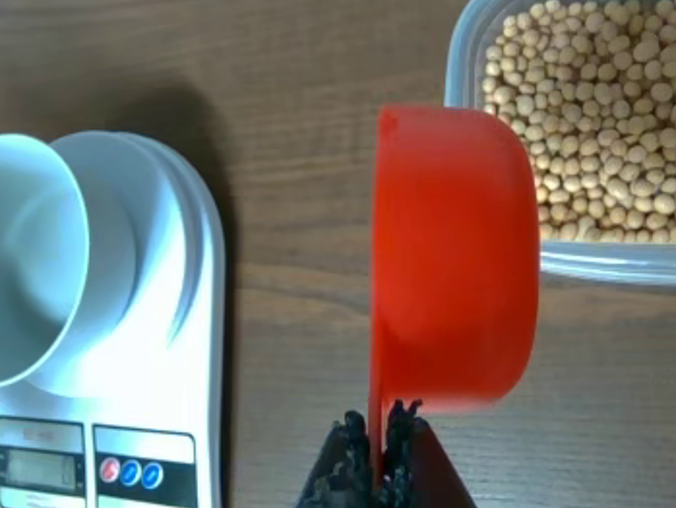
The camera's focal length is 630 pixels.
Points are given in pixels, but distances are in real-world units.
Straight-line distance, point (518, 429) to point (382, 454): 8.3 inches.
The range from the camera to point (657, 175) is 8.4 inches.
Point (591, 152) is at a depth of 8.8 inches.
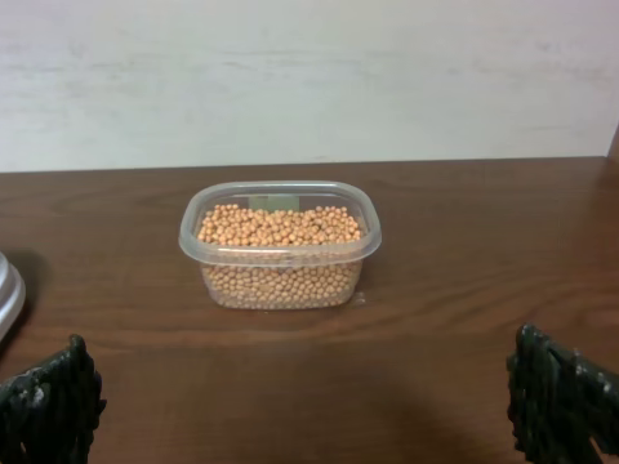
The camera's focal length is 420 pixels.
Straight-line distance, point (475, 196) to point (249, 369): 14.6 inches.
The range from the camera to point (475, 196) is 20.9 inches.
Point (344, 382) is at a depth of 11.5 inches.
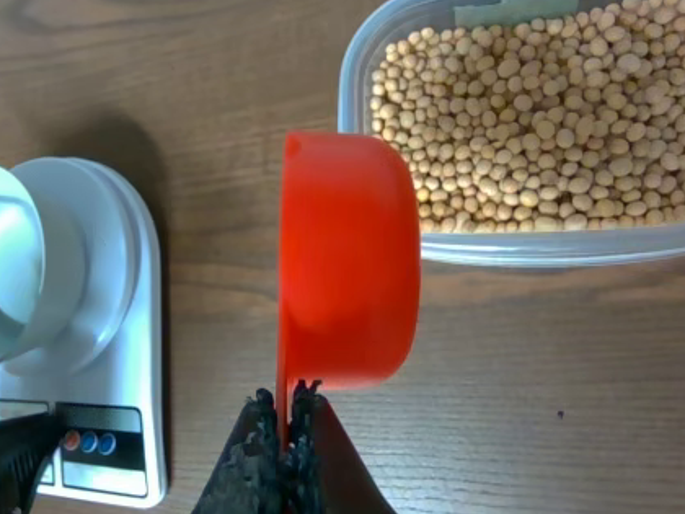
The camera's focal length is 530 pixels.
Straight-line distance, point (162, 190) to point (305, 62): 4.8 inches.
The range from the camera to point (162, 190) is 13.2 inches.
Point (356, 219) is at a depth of 4.0 inches.
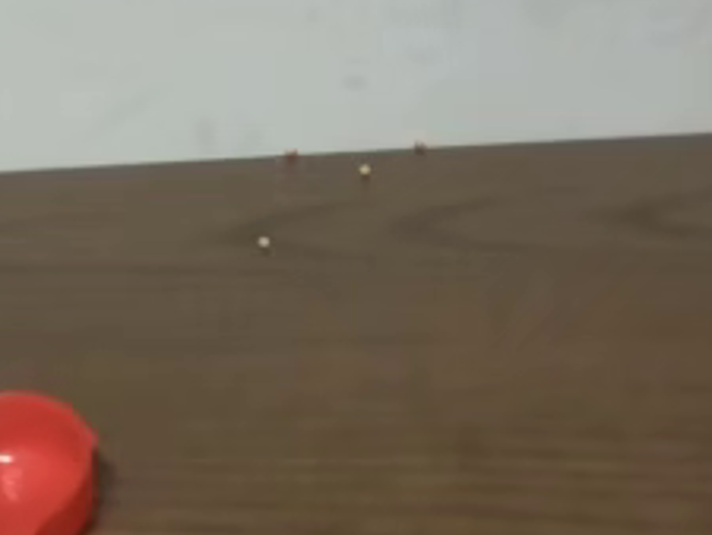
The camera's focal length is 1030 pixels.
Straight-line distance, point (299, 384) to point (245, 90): 9.6 inches.
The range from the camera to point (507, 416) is 15.3 inches.
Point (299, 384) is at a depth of 16.1 inches.
